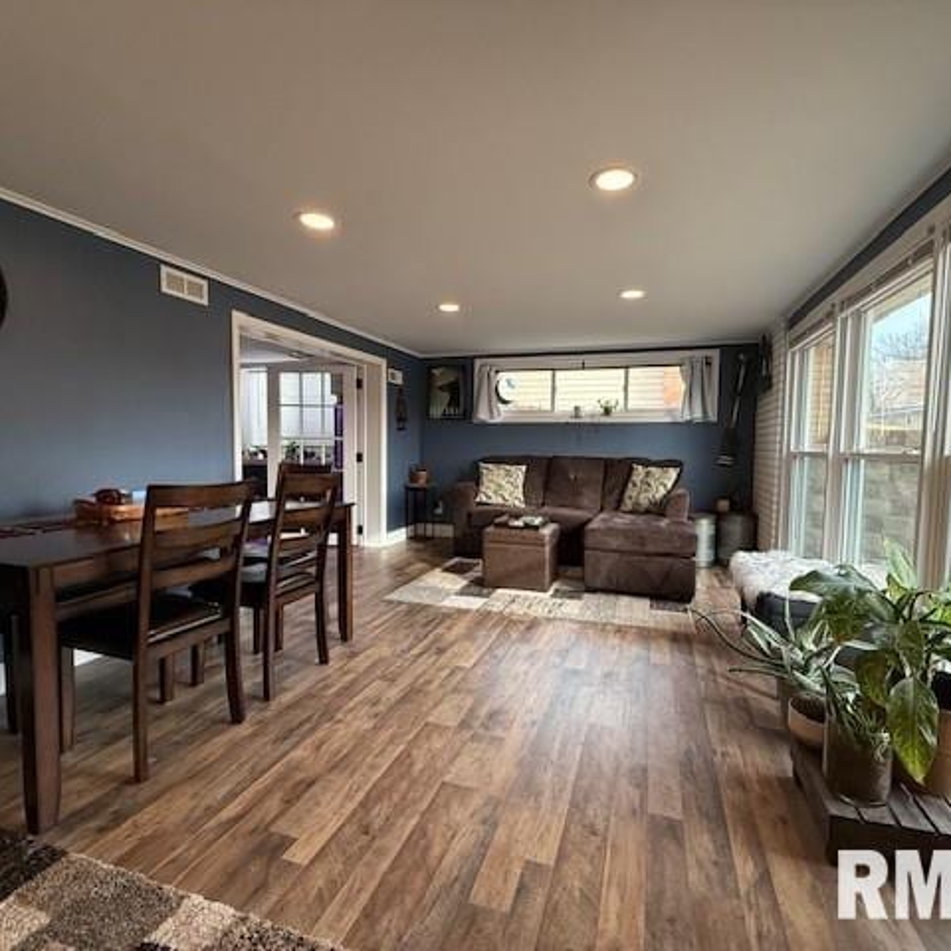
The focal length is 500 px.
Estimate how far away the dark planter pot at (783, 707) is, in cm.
206.4
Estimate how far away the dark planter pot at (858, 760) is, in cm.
141.2
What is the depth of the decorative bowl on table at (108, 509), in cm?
210.2
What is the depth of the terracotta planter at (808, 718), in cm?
175.0
